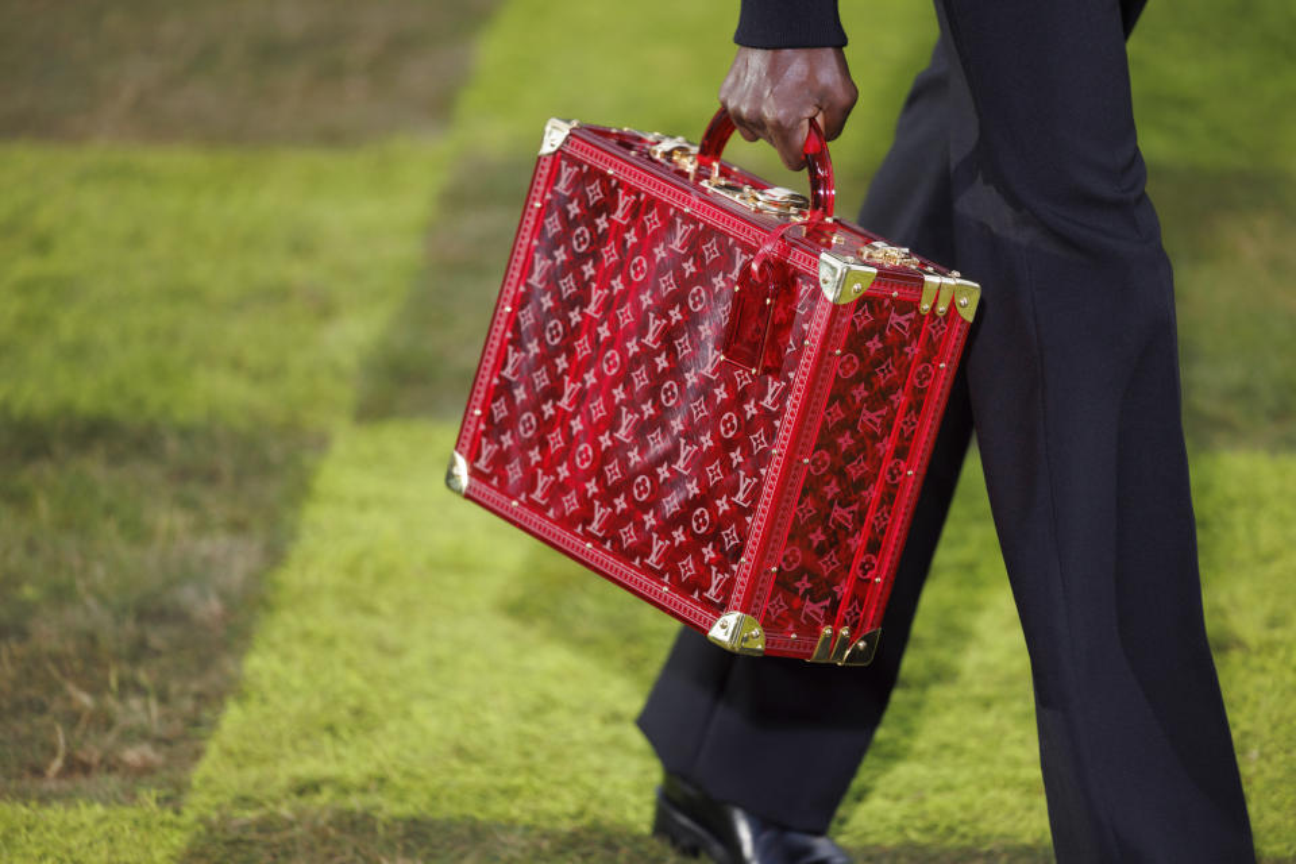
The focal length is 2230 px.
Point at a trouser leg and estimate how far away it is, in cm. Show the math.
Position in the image: (795, 701)
Edge pixels: (752, 809), (941, 58)
Apparent span = √((941 - 752)² + (809 - 58)²) = 774 px
Real span ≈ 64.5 cm
Distance = focal length × real span / apparent span = 2230 × 64.5 / 774 = 185.8 cm
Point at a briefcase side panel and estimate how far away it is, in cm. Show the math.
Position in the image: (844, 466)
Edge pixels: (798, 633), (895, 290)
Apparent span = √((895 - 798)² + (633 - 290)²) = 356 px
Real span ≈ 25.9 cm
Distance = focal length × real span / apparent span = 2230 × 25.9 / 356 = 162.2 cm
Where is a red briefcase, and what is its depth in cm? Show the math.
Position in the image: (710, 388)
Edge pixels: (544, 132), (876, 643)
Apparent span = √((876 - 544)² + (643 - 132)²) = 609 px
Real span ≈ 45.3 cm
Distance = focal length × real span / apparent span = 2230 × 45.3 / 609 = 165.9 cm
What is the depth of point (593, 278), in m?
1.731
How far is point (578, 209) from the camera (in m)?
1.734
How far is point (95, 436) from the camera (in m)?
2.644
